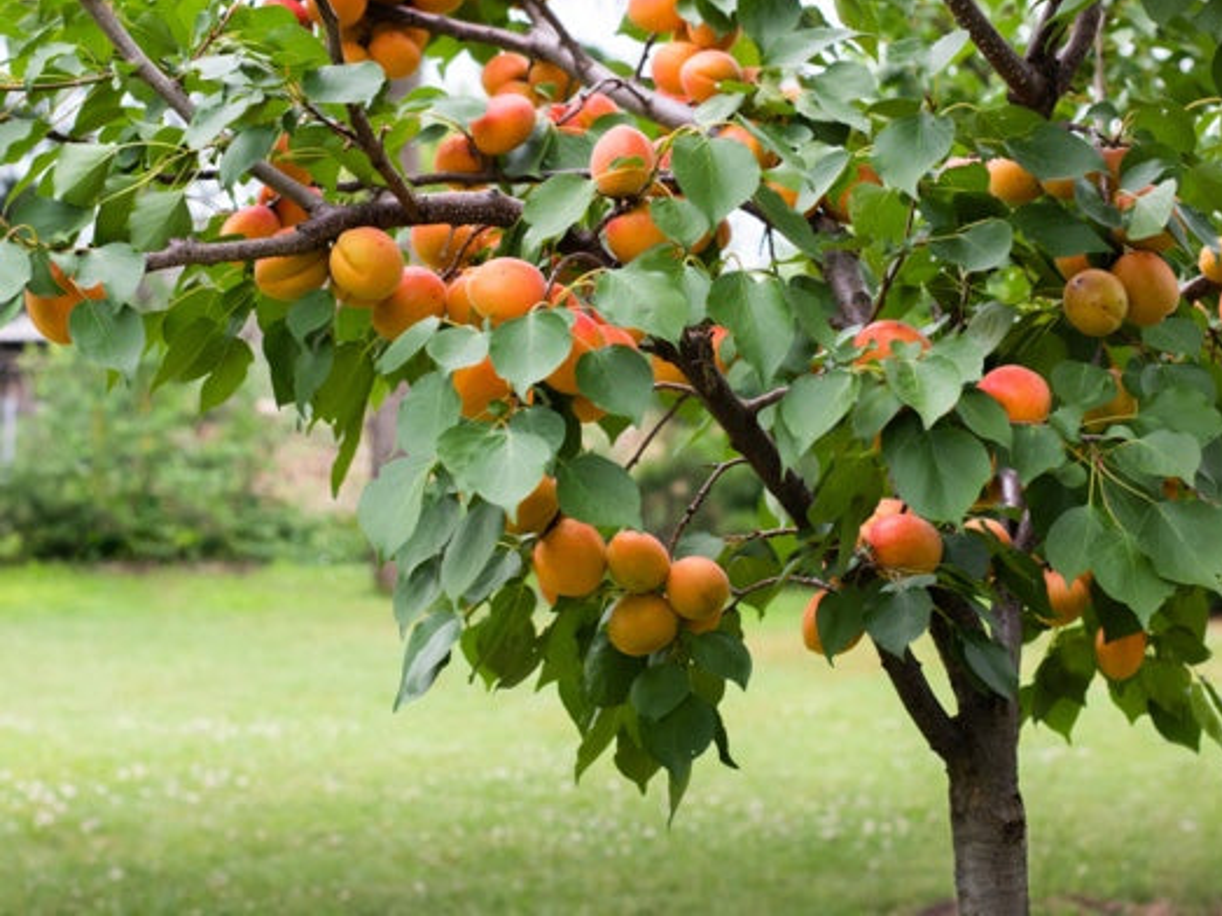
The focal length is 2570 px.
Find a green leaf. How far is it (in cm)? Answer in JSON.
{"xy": [935, 468], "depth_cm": 135.8}
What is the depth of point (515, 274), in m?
1.32
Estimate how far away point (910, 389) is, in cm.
133.2
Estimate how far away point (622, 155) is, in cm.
136.2
